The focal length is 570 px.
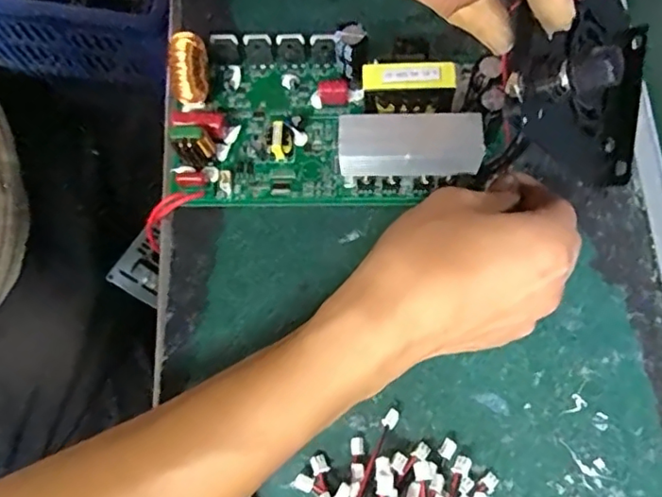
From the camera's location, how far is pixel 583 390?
0.940ft

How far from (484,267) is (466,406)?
0.100 m

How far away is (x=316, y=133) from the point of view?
336 millimetres

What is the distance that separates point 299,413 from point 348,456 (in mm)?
88

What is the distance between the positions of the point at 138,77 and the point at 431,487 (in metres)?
0.830

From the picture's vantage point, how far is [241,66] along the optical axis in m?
0.348

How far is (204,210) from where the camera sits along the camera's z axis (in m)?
0.329

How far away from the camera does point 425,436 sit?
284mm

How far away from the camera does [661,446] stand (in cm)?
27.6

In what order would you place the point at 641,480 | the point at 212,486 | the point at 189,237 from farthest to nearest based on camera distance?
the point at 189,237 → the point at 641,480 → the point at 212,486

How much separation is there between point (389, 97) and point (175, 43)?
0.403 feet

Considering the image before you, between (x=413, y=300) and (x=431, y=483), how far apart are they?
10.2cm

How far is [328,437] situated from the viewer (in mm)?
289

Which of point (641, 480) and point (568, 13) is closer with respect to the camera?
point (568, 13)

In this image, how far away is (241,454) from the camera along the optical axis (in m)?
0.208

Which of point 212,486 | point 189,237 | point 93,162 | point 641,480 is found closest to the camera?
point 212,486

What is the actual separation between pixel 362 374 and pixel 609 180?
6.47 inches

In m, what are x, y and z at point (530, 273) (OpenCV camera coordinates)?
(0.080, 0.010, 0.228)

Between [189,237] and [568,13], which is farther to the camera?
[189,237]

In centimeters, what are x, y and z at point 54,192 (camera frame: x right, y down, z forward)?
(-23.5, -4.8, 49.3)

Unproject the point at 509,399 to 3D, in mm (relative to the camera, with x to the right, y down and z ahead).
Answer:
(91, 77, 288)

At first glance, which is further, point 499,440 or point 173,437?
point 499,440

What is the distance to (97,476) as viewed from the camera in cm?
20.8
